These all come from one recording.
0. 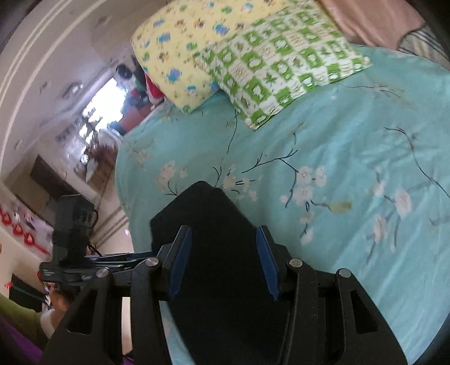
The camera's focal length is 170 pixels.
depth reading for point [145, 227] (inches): 10.9
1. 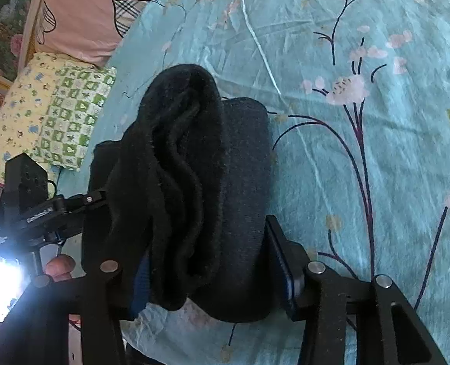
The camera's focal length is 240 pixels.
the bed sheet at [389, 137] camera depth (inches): 3.4
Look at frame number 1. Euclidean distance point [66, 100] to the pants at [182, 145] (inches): 27.5
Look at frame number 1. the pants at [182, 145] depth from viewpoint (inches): 4.3
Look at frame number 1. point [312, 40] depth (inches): 5.5
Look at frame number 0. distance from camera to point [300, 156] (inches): 8.3
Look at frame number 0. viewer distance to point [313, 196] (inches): 6.8
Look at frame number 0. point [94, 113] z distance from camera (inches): 126.1
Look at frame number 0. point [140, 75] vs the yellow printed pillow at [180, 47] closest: yellow printed pillow at [180, 47]
